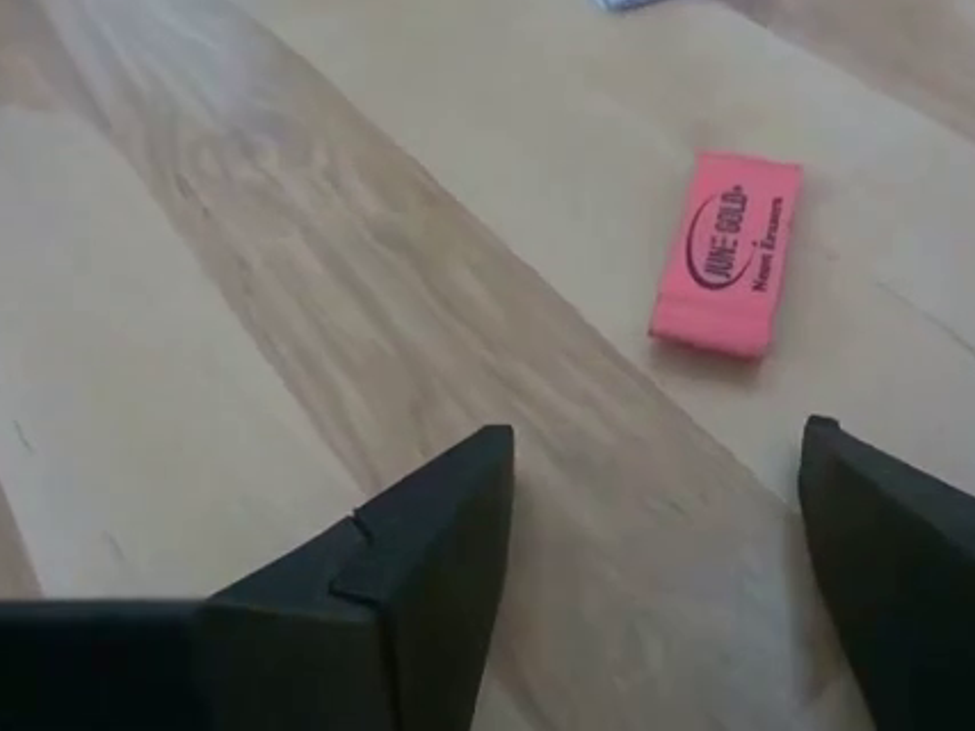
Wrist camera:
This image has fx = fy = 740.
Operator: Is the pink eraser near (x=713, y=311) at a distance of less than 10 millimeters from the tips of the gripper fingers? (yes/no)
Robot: no
